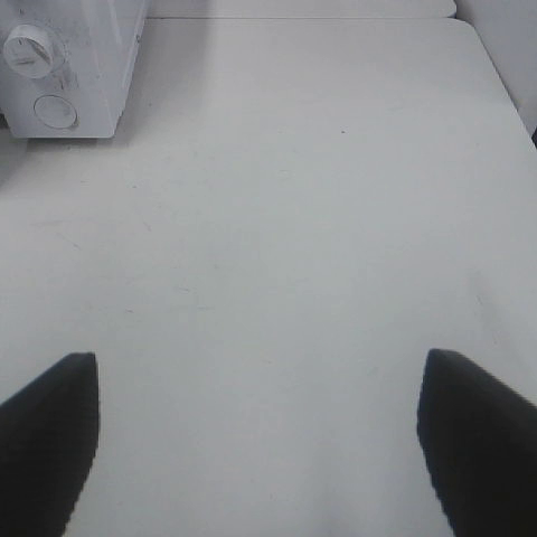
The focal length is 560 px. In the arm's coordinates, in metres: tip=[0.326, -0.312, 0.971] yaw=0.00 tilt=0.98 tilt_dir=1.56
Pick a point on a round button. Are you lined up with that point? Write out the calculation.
Round button: at (54, 111)
Spot straight below the gripper: below the picture
Offset right in the picture ≈ -0.165 m
Offset up in the picture ≈ 0.337 m
Picture right, in the arm's axes = (cos(yaw), sin(yaw)) = (cos(0.00), sin(0.00)) = (1.000, 0.000)
Picture up, in the arm's axes = (-sin(yaw), cos(yaw)) = (0.000, 1.000)
Move = offset right × picture right + offset up × picture up = -0.165 × (1.000, 0.000) + 0.337 × (0.000, 1.000) = (-0.165, 0.337) m
New position = tip + move = (0.326, -0.312) + (-0.165, 0.337) = (0.161, 0.025) m
Length of the move = √((-0.165)² + 0.337²) = 0.375 m
Lined up (within 0.02 m)? 0.375 ≥ 0.02, so no
